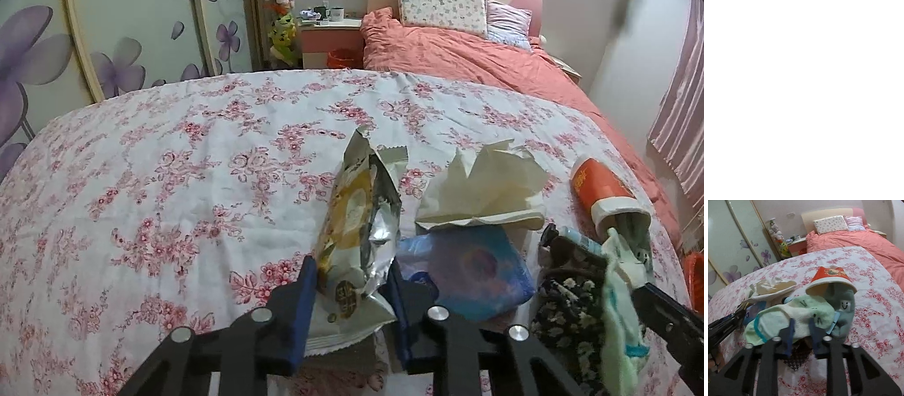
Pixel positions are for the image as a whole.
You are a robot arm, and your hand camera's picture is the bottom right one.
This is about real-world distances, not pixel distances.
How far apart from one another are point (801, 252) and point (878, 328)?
1845 millimetres

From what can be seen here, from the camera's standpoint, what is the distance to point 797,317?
0.12 meters

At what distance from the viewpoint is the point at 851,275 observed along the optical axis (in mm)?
206

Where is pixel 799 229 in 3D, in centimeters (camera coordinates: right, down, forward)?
(-13.3, -152.1, 166.9)

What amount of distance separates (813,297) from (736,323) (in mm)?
152

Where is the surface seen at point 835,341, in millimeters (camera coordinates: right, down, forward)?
(26, 37, 70)

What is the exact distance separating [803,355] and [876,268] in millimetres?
272

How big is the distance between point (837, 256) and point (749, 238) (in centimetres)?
162.3

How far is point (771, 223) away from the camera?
4.620 feet

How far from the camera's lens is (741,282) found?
394 mm

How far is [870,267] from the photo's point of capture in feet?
0.68

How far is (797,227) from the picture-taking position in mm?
1617

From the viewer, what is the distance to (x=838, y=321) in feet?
0.41

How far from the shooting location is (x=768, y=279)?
0.30m

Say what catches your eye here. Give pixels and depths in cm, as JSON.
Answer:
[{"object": "red paper cup", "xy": [830, 274], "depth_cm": 16.1}, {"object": "grey sock", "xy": [845, 308], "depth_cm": 13.6}, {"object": "pale green sock", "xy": [796, 313], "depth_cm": 12.2}]

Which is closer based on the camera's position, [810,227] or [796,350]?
[796,350]

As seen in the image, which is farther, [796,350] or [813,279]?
[813,279]

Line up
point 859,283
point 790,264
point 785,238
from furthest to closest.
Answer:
1. point 785,238
2. point 790,264
3. point 859,283
